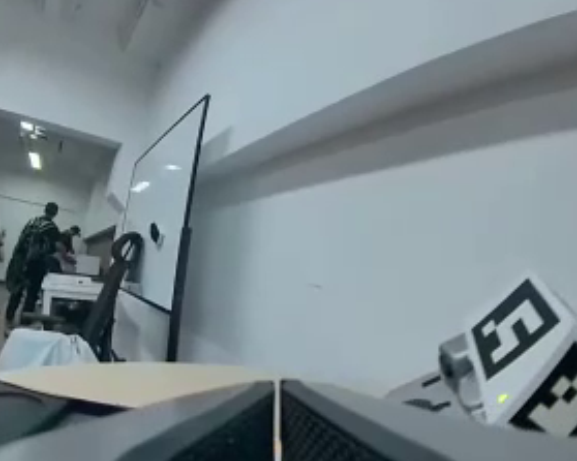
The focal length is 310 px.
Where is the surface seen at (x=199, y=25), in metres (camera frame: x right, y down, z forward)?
(-0.668, -1.579, 2.093)

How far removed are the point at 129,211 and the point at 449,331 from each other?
1.95 metres

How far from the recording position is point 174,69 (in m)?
2.36

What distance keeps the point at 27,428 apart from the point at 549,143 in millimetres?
924

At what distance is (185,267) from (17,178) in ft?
16.36

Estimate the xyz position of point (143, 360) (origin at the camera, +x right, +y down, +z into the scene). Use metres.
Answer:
(-1.069, 0.972, 2.078)

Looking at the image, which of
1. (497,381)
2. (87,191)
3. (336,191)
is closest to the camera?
(497,381)

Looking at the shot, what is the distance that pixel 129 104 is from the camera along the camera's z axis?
2737 millimetres

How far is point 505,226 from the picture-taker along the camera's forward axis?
58.6cm

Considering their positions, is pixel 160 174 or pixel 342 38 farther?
pixel 160 174

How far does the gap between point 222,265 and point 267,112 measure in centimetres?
72.7

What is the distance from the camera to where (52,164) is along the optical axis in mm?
4326

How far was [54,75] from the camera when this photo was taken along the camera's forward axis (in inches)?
89.18

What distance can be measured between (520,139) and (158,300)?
1.30 m

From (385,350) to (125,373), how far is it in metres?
0.63

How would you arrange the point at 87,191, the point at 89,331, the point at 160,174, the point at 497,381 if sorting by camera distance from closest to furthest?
the point at 497,381 < the point at 89,331 < the point at 160,174 < the point at 87,191

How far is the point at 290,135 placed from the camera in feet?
3.35

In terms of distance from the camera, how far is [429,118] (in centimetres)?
76.1

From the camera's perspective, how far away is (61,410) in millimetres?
262

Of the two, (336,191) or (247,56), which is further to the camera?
(247,56)

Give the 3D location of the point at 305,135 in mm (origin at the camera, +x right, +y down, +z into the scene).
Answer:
(56, -317, 1013)

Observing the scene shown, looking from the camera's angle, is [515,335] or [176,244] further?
[176,244]

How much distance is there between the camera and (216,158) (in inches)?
51.79
